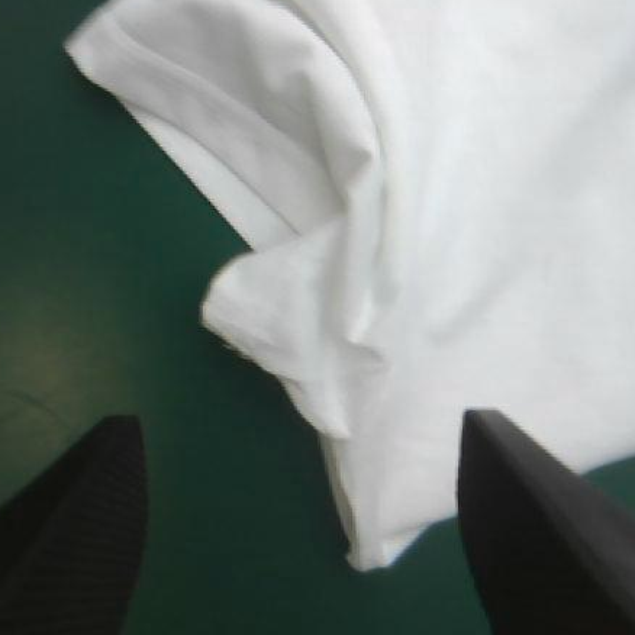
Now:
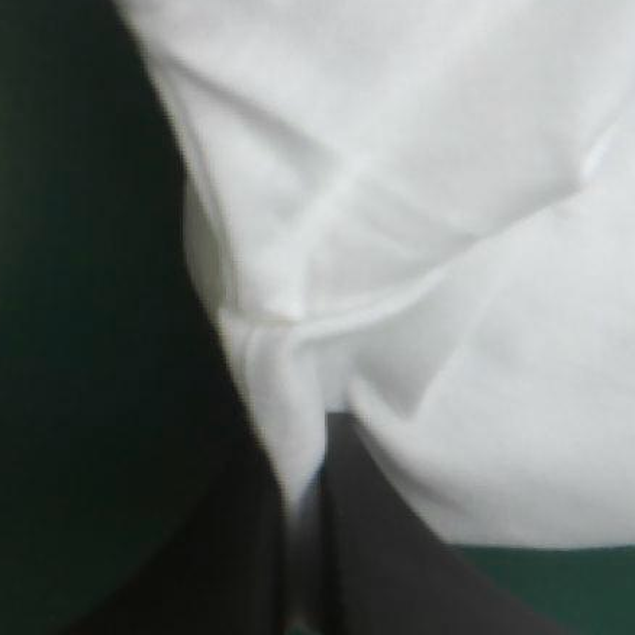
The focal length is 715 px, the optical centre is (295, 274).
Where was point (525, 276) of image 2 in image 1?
[470, 342]
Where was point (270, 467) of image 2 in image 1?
on the gripper
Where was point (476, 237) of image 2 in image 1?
[439, 330]
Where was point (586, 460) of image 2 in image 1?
[527, 423]
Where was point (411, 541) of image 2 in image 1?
on the gripper
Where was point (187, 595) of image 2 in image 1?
on the gripper
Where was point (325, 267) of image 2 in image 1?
[376, 357]
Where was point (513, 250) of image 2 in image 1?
[460, 332]
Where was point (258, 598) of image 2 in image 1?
on the gripper
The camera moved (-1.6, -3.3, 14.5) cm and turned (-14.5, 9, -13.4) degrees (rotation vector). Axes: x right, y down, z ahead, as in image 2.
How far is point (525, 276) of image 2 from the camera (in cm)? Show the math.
In image 1: (470, 342)
Lens distortion: small
With the camera's turn undone = (470, 342) rotated by (14.5, -9, 13.4) degrees = (356, 187)
Parallax in x = 356 - 525 = -169 px
Pixels from centre = 356 - 295 = 61 px
Depth = (focal length × move right - pixels from centre × move ahead) / parallax = (715 × (-1.6) - 61 × 14.5) / (-169) = (-1144 - 884.5) / (-169) = -2028.5 / (-169) = 12.0 cm
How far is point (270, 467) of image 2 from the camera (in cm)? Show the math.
In image 1: it moves with the camera, so can't triangulate
Estimated depth ≈ 9.6 cm
